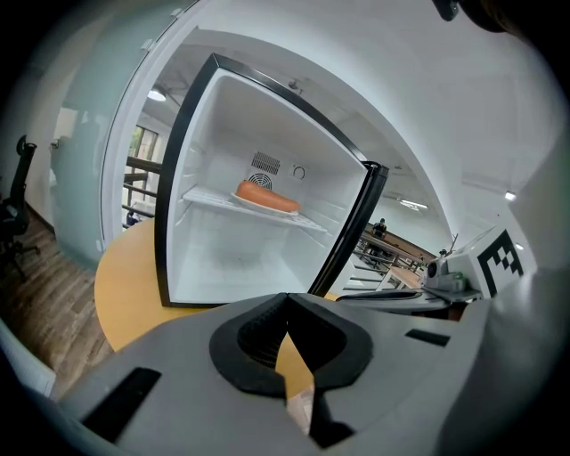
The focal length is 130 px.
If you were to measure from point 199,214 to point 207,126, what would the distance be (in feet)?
0.81

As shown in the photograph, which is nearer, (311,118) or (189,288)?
(311,118)

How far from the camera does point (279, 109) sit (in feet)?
0.60

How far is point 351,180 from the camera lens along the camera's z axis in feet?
1.11

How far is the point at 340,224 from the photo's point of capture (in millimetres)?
351

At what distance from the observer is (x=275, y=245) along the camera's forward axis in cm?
52.2

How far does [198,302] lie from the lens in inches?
9.47

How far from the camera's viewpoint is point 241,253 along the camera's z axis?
45.7 centimetres

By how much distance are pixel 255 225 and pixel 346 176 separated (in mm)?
326

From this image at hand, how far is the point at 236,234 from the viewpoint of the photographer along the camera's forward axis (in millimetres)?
431

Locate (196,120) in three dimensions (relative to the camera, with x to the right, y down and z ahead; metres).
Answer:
(-0.119, -0.143, 0.130)

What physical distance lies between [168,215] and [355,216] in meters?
0.40

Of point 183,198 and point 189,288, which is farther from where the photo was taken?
point 189,288

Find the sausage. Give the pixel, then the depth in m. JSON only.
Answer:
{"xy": [264, 196], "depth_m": 0.275}

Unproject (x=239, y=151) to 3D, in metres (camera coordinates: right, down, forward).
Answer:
(-0.134, -0.216, 0.342)

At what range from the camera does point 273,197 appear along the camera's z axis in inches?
11.31

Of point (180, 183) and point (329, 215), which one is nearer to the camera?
point (180, 183)

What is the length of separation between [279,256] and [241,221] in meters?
0.21
